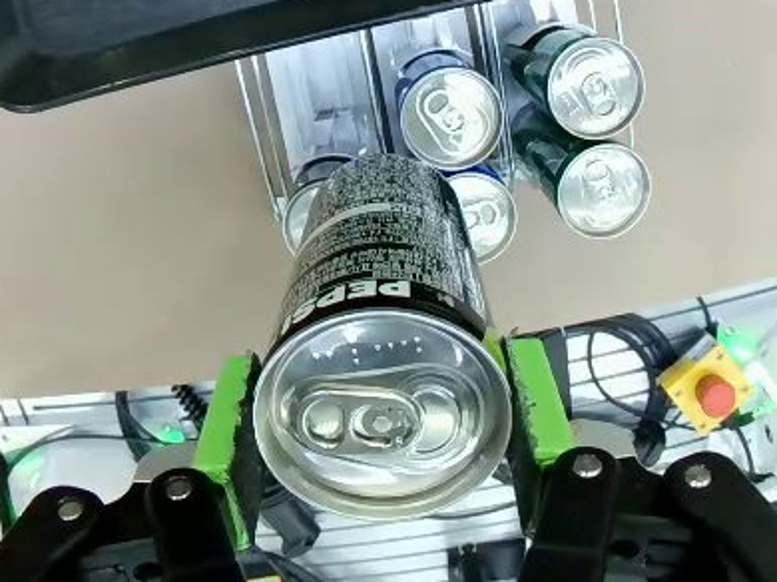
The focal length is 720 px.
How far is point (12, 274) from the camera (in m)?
0.552
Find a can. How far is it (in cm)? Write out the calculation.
Position in the image: (451, 106)
Edge pixels: (399, 110), (503, 110)
Size in pixels = 503 - 399 = 104 px
True size ~ 5.2 cm
Depth = focal length * true size / size in pixels = 720 * 5.2 / 104 = 36.0 cm
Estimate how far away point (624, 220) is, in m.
0.363
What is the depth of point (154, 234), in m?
0.534
